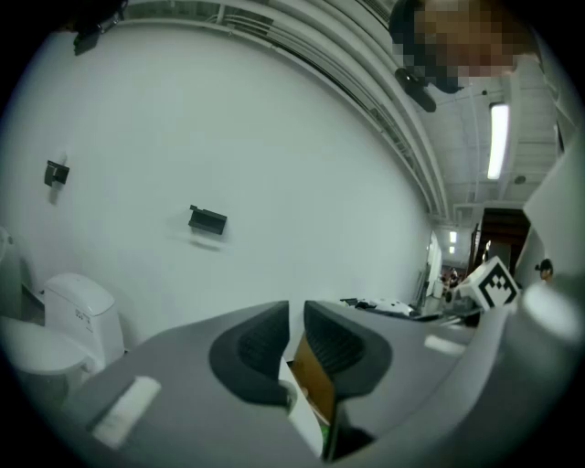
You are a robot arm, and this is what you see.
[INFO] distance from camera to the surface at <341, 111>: 100.3 centimeters.
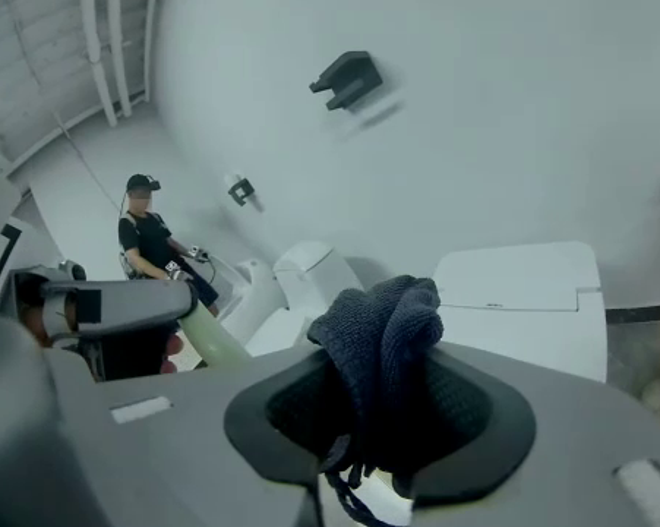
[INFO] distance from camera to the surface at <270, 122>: 86.8 centimeters.
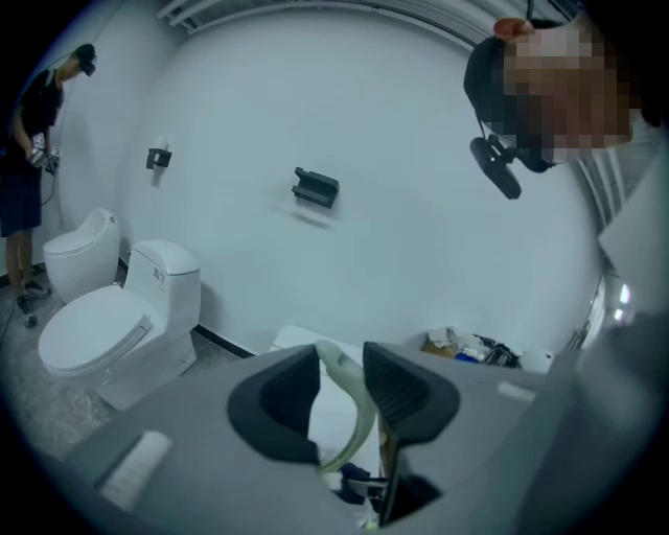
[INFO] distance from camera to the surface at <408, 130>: 53.5 centimeters.
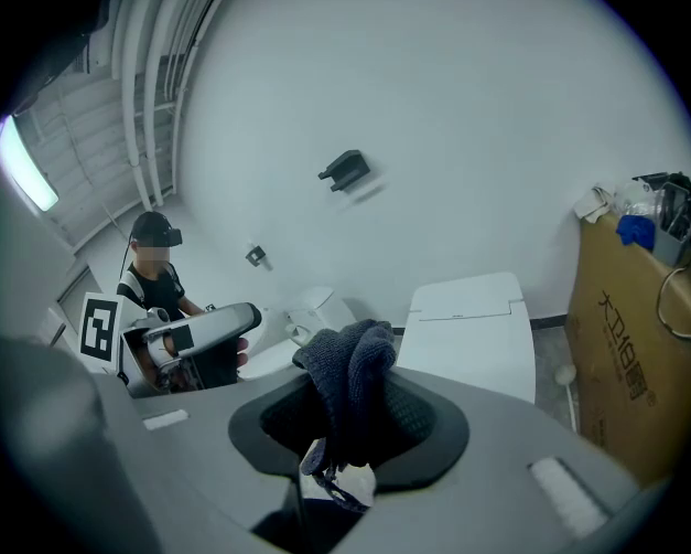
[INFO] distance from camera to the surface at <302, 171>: 73.6 centimeters.
